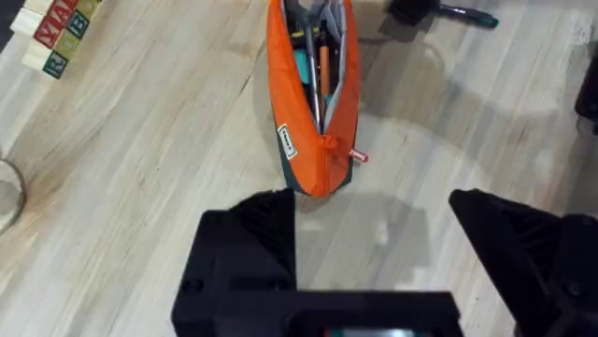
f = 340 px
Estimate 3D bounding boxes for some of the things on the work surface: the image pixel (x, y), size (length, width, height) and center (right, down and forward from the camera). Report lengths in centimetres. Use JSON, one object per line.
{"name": "wooden letter block", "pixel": [49, 31], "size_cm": [3.1, 0.9, 5.4], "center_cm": [-29.9, -16.0, 42.2]}
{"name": "wooden letter block", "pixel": [55, 65], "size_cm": [2.8, 0.9, 2.4], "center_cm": [-30.8, -13.0, 43.3]}
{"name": "wooden letter block", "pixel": [66, 44], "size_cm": [3.0, 1.1, 2.6], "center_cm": [-29.6, -15.7, 43.7]}
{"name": "wooden letter block", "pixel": [78, 24], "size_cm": [2.7, 1.0, 2.6], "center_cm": [-28.6, -18.5, 44.2]}

